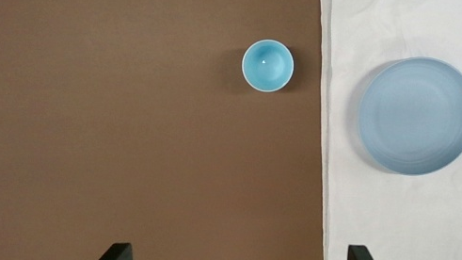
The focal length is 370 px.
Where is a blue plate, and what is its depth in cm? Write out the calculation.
Pixel: (417, 117)
Opposite edges: (417, 57), (417, 173)
Size in the image = 173 - 57 = 116 px
Physical size ≈ 19.6 cm
Depth = focal length * physical size / size in the image = 370 * 19.6 / 116 = 62.5 cm
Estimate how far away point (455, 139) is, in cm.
61.9
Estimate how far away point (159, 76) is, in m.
0.628
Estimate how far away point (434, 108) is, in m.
0.616
